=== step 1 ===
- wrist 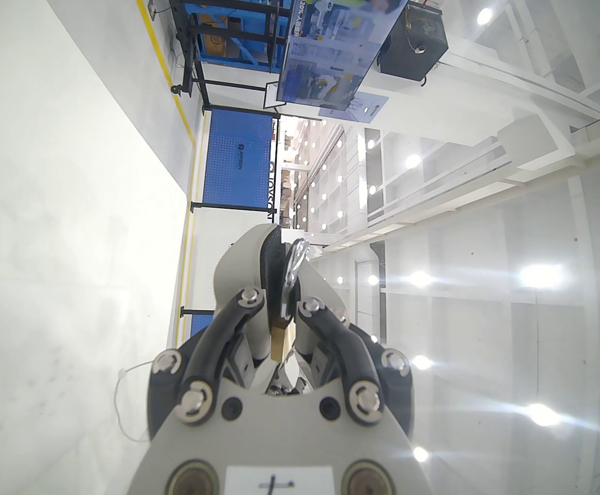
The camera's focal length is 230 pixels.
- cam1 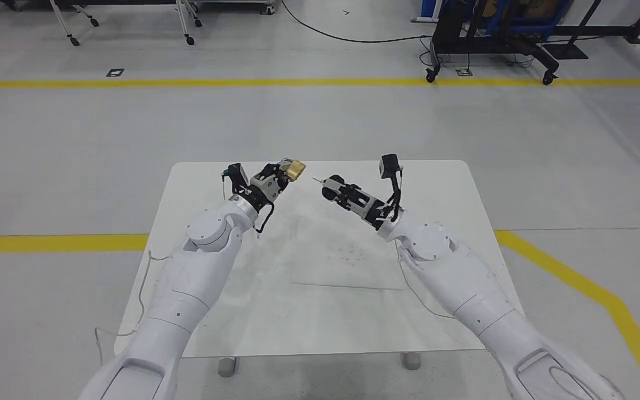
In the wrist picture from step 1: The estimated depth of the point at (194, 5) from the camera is 190 centimetres.
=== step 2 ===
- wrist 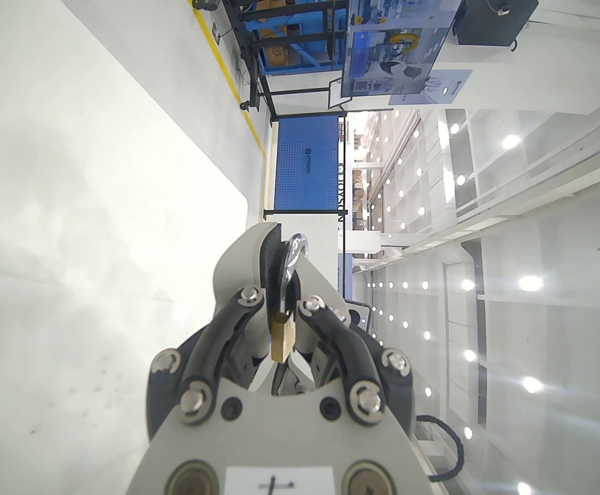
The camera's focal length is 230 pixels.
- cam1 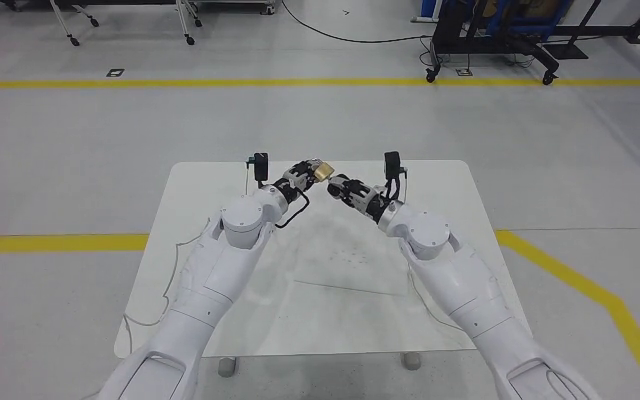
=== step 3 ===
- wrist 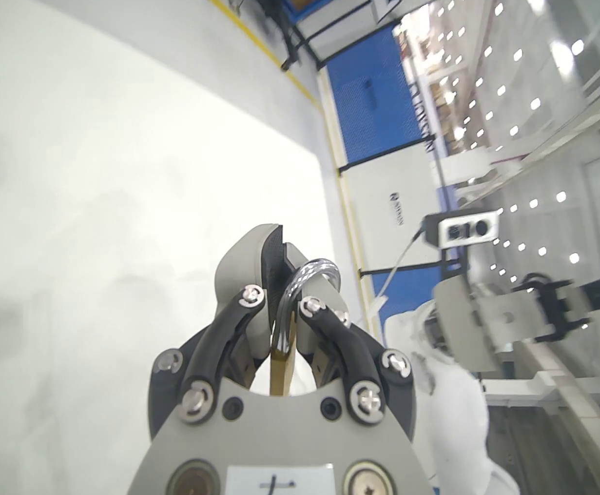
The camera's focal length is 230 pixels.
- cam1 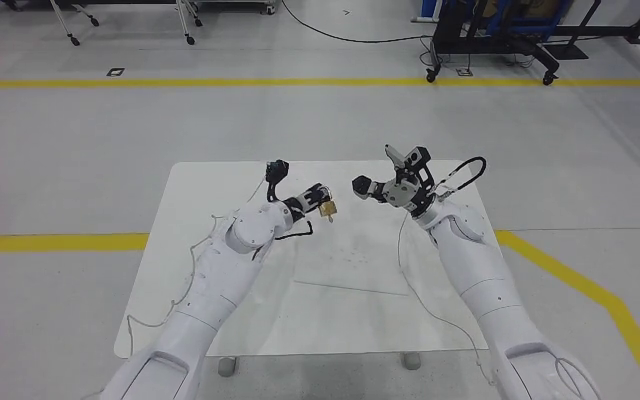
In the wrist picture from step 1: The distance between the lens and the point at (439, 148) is 517 centimetres.
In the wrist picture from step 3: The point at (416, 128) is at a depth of 271 centimetres.
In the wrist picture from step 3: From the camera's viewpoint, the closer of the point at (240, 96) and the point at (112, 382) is the point at (112, 382).
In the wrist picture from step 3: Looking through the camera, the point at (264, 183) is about 38 centimetres away.
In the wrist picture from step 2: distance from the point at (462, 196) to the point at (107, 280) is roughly 671 centimetres
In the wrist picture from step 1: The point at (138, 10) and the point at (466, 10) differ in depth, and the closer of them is the point at (138, 10).
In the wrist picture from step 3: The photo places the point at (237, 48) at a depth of 157 centimetres.
